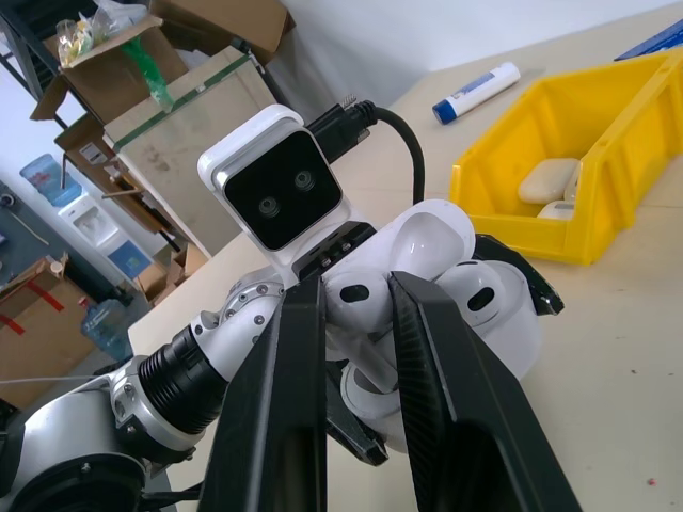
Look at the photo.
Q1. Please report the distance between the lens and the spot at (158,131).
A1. 101 centimetres

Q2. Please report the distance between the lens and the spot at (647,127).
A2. 29 centimetres

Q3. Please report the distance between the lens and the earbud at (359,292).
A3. 10 centimetres

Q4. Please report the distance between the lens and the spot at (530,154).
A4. 39 centimetres

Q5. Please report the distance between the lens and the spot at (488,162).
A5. 36 centimetres

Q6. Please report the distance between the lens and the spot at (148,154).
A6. 101 centimetres

